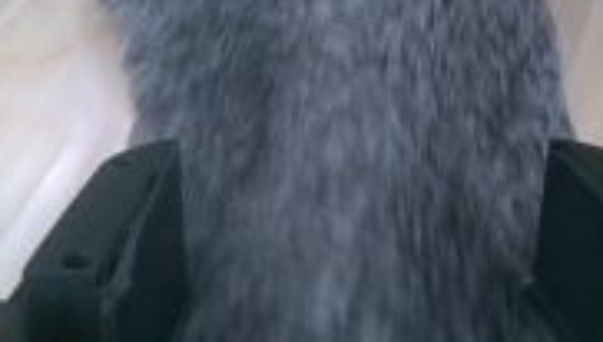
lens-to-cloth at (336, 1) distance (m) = 0.106
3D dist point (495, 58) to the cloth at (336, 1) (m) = 0.025
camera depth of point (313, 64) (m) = 0.103
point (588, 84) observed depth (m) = 0.168
